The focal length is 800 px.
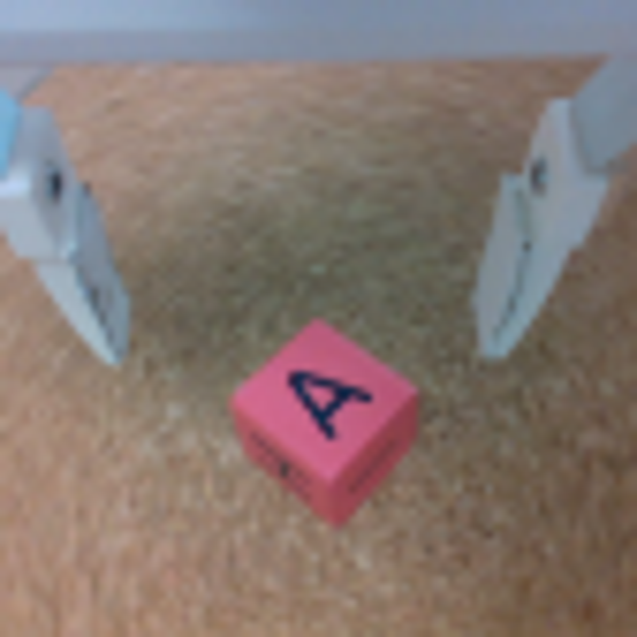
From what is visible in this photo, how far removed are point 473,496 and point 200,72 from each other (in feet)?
0.682

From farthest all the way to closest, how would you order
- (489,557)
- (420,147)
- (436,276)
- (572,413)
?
(420,147) → (436,276) → (572,413) → (489,557)

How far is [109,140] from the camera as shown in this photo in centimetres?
31.0

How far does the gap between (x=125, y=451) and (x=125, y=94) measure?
0.159m

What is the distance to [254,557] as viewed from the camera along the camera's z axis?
0.709ft

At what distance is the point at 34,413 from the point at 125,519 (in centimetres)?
4.8

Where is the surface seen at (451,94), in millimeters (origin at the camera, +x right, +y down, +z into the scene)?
(49, -88, 314)

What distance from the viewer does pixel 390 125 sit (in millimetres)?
307

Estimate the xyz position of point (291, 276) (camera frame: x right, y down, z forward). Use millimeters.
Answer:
(-12, -14, 269)

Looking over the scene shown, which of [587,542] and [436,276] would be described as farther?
[436,276]

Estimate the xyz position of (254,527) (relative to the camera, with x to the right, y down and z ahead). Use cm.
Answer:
(-2.0, 5.7, 22.1)

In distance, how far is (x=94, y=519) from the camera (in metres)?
0.225

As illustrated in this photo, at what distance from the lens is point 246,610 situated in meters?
0.208

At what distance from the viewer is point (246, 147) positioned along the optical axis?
30.4cm

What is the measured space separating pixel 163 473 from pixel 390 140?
15.1 centimetres

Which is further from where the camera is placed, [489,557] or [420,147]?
[420,147]

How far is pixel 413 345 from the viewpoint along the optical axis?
0.822ft

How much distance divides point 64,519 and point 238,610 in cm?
5.7

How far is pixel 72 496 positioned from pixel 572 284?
167 millimetres

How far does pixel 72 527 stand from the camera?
0.224 metres

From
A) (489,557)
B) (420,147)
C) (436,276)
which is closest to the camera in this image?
(489,557)

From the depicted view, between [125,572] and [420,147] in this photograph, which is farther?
[420,147]

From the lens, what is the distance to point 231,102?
12.55 inches
